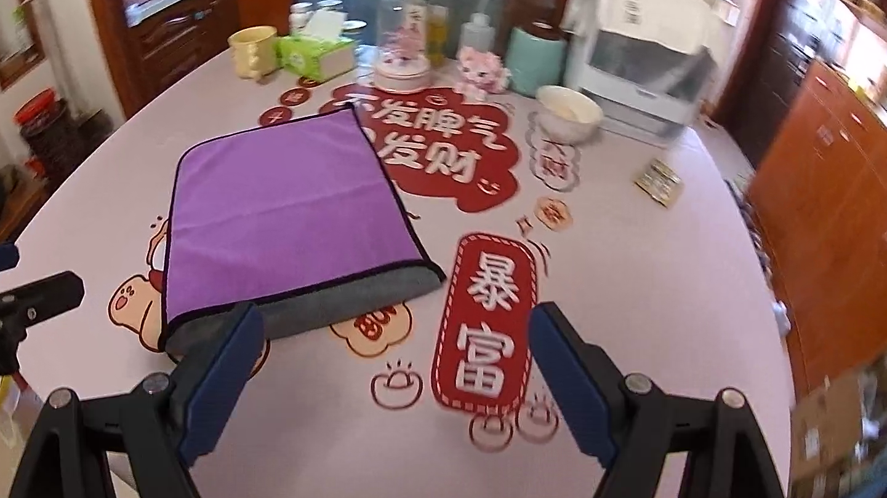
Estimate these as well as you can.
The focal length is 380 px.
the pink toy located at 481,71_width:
91 mm
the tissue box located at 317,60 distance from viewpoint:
642 mm
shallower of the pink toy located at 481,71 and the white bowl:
the white bowl
